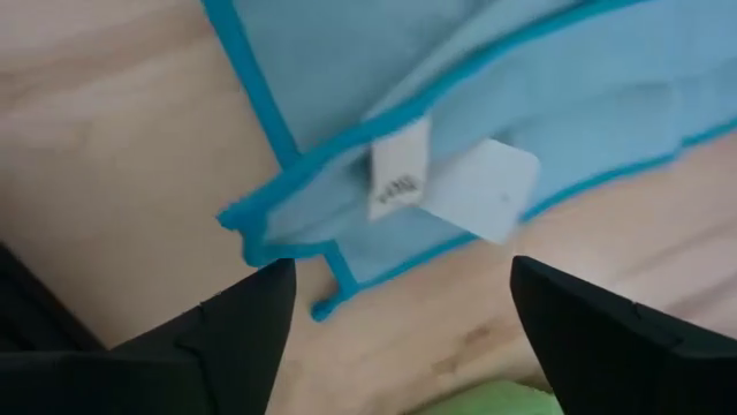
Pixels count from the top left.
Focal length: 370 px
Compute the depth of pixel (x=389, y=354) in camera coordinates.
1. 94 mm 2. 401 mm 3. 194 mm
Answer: 3
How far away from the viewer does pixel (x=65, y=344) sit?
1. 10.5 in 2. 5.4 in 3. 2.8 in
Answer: 2
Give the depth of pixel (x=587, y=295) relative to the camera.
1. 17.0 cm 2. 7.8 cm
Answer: 2
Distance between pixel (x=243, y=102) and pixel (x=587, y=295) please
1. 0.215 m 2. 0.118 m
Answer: 2
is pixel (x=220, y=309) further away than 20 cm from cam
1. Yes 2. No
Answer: 2
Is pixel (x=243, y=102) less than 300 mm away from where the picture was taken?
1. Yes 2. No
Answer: 1
